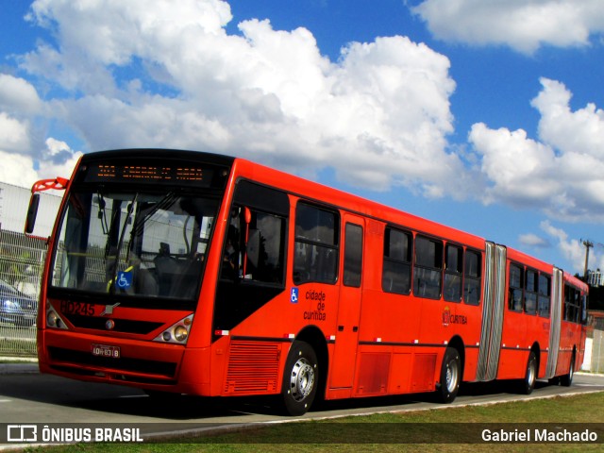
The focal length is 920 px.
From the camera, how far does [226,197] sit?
11148mm

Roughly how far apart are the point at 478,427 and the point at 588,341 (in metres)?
43.5

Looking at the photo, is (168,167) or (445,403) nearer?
(168,167)

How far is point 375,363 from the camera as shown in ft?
49.5

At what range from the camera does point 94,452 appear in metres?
7.89

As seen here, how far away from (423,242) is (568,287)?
12888 millimetres

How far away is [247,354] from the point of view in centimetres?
1149

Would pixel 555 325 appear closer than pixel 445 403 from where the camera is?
No

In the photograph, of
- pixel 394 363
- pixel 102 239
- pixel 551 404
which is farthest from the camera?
pixel 551 404

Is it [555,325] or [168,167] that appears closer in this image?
[168,167]

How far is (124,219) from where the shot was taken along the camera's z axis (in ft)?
37.0

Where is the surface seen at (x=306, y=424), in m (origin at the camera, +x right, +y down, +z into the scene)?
(0.05, 2.41, 11.20)

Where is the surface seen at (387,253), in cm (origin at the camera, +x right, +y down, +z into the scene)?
(144, 45, 1554)

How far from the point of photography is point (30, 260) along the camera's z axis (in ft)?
63.1

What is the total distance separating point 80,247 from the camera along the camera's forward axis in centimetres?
1149

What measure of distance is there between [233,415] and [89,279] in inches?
105

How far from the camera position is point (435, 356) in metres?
17.7

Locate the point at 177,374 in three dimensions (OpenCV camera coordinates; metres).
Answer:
(-1.43, 1.71, 10.64)

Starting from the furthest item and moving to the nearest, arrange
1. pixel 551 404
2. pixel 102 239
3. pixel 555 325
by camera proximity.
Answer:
1. pixel 555 325
2. pixel 551 404
3. pixel 102 239

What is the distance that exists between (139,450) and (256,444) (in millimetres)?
1479

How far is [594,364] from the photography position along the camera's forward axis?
52.5 meters

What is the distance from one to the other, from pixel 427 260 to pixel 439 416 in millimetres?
3819

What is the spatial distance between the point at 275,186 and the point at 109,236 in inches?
91.3
